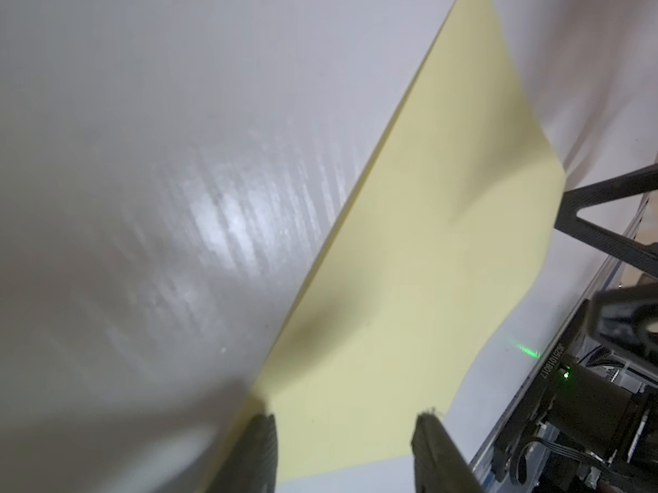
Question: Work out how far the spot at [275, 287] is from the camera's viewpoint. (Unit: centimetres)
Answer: Roughly 8.4 centimeters.

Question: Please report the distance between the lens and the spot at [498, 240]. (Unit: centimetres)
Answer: Roughly 15.9 centimeters.

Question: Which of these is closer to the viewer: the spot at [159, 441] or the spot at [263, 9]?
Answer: The spot at [263, 9].

